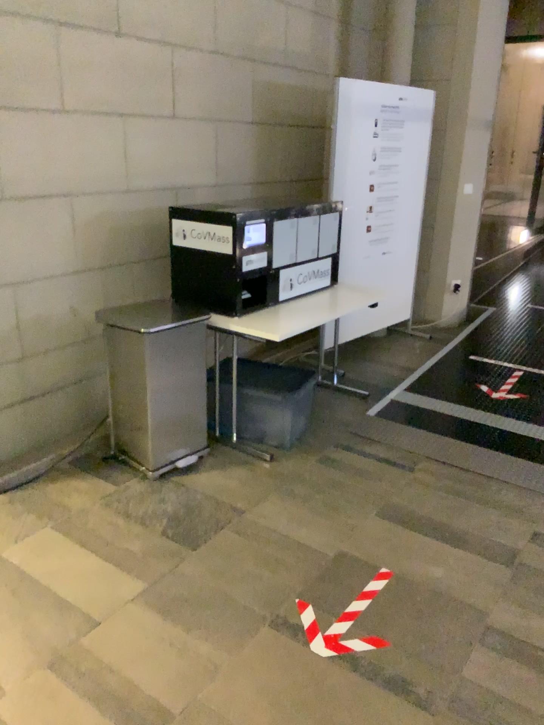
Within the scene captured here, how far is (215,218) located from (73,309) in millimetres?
914

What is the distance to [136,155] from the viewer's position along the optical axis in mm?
3377

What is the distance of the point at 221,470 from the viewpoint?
303 centimetres

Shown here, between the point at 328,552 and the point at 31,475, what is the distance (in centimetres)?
148

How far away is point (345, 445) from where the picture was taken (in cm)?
331

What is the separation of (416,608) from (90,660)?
43.4 inches

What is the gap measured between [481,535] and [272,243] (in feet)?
5.71

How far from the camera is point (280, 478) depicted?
296 cm

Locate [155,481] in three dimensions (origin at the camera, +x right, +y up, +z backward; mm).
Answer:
(-549, -606, -2895)

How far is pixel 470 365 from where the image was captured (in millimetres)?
4273

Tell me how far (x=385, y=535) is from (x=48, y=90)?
2.53 m

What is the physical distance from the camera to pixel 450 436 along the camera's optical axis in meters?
3.40

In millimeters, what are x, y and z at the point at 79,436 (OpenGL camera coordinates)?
(-1069, -455, -3385)

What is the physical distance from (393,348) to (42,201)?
2.84 m

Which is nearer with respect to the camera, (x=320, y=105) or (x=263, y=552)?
(x=263, y=552)

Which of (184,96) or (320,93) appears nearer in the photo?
(184,96)

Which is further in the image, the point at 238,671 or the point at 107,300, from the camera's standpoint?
the point at 107,300

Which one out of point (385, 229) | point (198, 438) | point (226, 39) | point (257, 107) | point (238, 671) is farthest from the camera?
point (385, 229)

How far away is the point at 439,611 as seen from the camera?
2.12m

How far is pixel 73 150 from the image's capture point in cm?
304

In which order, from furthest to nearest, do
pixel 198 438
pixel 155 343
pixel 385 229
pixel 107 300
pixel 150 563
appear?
pixel 385 229
pixel 107 300
pixel 198 438
pixel 155 343
pixel 150 563

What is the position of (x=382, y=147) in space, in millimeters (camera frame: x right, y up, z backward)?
(793, 1473, -4309)

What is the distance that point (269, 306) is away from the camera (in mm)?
3242
